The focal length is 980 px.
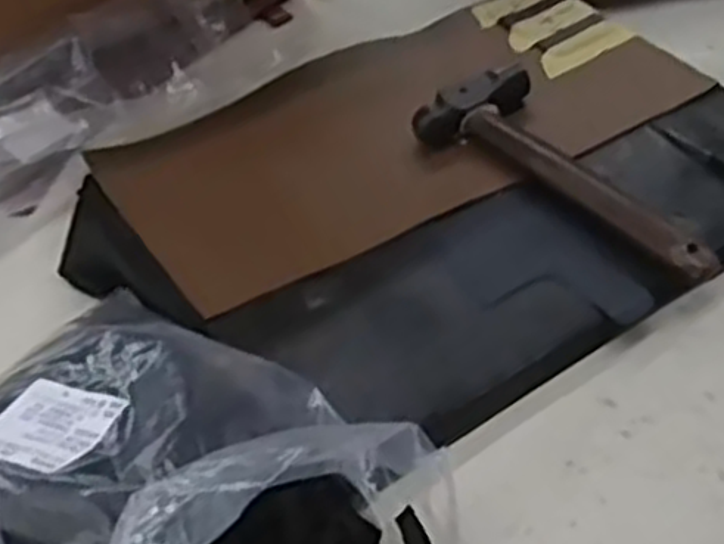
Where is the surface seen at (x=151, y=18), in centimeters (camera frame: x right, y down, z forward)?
(-13.4, -16.5, 66.3)

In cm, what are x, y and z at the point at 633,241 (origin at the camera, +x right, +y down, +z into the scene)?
(14.0, -1.6, 48.8)

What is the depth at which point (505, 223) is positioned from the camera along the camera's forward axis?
0.520 meters

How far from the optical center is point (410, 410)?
432mm

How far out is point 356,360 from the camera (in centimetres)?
45.5

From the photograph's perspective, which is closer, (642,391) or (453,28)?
(642,391)

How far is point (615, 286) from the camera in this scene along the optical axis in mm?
475

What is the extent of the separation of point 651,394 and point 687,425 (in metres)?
0.023

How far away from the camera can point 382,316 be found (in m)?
0.480

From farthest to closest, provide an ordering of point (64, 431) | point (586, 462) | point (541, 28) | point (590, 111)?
point (541, 28) → point (590, 111) → point (586, 462) → point (64, 431)

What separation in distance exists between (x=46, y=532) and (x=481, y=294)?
0.225 metres

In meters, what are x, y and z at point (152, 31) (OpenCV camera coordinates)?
(-0.132, -0.156, 0.659)

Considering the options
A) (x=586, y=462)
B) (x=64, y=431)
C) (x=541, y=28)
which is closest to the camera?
(x=64, y=431)

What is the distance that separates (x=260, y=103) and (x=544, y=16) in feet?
0.659

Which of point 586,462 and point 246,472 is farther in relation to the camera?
point 586,462

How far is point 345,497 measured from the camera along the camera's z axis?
1.304 ft

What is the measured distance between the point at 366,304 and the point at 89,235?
0.509ft

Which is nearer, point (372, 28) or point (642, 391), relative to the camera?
point (642, 391)

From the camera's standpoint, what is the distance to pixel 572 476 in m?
0.422

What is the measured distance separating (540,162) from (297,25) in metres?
0.253

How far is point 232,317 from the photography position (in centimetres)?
48.6

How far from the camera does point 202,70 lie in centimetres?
65.2

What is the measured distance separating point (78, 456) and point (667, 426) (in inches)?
9.80
